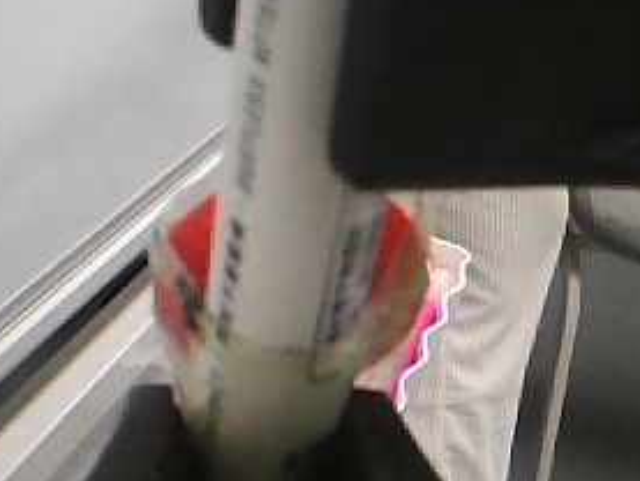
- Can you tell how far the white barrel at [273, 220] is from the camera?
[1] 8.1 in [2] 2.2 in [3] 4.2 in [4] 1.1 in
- [3] 4.2 in
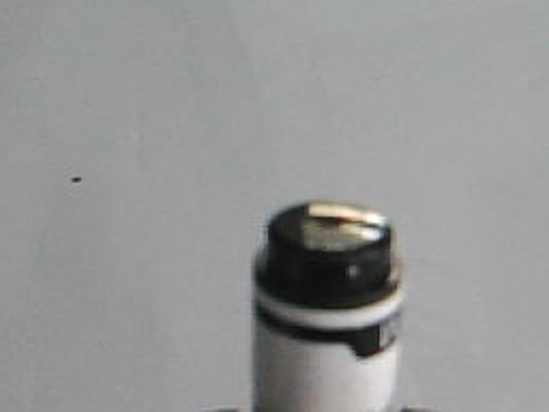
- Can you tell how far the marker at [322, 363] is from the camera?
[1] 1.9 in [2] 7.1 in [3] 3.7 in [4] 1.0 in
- [3] 3.7 in
